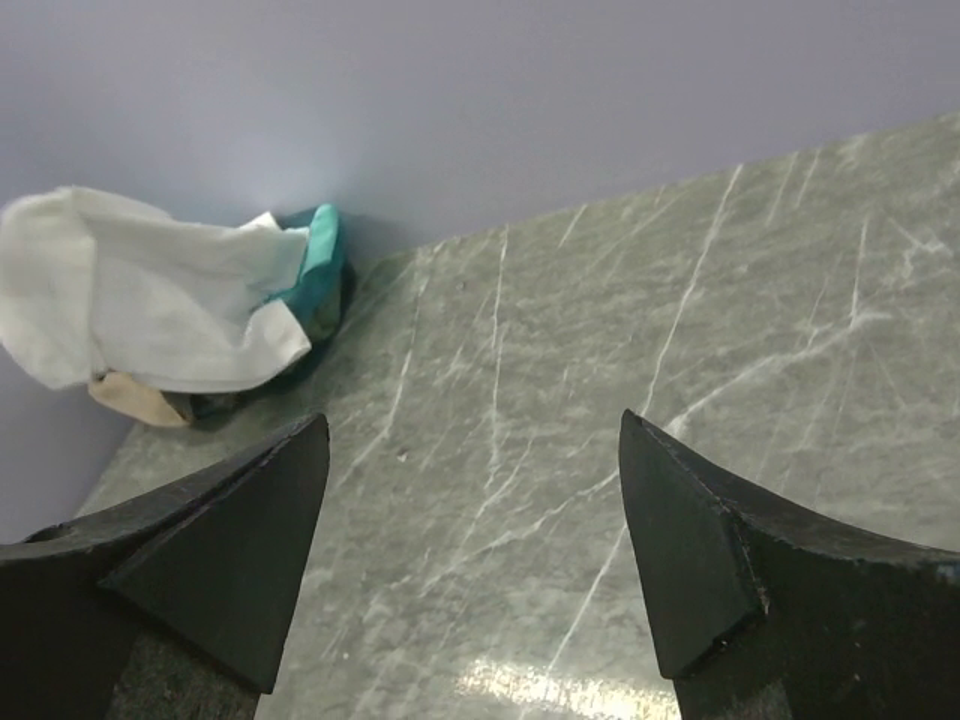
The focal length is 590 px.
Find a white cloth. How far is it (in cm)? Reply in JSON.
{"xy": [111, 285], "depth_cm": 53.1}
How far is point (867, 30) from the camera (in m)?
0.425
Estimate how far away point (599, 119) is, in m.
0.534
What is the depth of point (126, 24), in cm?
58.3
